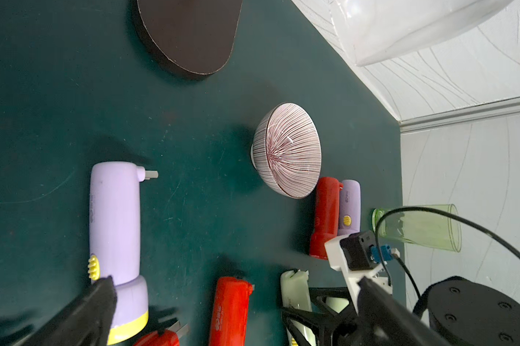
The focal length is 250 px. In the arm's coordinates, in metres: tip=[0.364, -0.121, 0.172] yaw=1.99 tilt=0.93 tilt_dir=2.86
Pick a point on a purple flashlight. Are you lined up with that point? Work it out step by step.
Purple flashlight: pixel (115, 224)
Going straight down, the gripper lands at: (128, 251)
Error right in the image: about -0.011 m
Error up in the image: about 0.019 m
Image right, in the arm's axes = (cos(yaw), sin(yaw)) = (cos(1.99), sin(1.99)) = (-0.407, 0.913)
Image up, in the arm's axes = (-sin(yaw), cos(yaw)) = (-0.913, -0.407)
Move = error right * image right + error up * image up = -0.011 * (-0.407, 0.913) + 0.019 * (-0.913, -0.407) = (-0.013, -0.018) m
Goal = tip + move = (0.364, -0.121) + (-0.013, -0.018) = (0.351, -0.139) m
Length of the move = sqrt((-0.013)^2 + (-0.018)^2) = 0.022 m
Lined up (within 0.02 m)? 0.022 >= 0.02, so no
